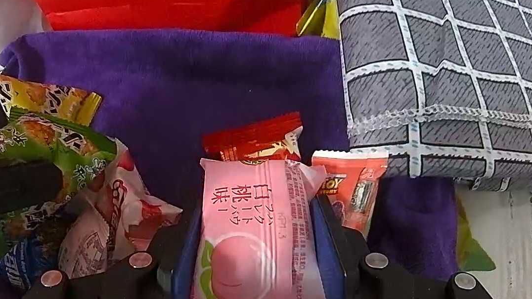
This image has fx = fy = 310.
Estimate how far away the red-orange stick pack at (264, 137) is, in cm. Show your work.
True size ≈ 5.1 cm
Opposite edges: (203, 138), (298, 137)
Size in the image = √((298 − 203)² + (138 − 137)²) = 95 px
Distance = focal length × true size / size in the image = 310 × 5.1 / 95 = 16.6 cm
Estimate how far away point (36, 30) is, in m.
0.236
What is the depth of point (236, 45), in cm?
18.8
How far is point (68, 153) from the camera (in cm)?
12.6
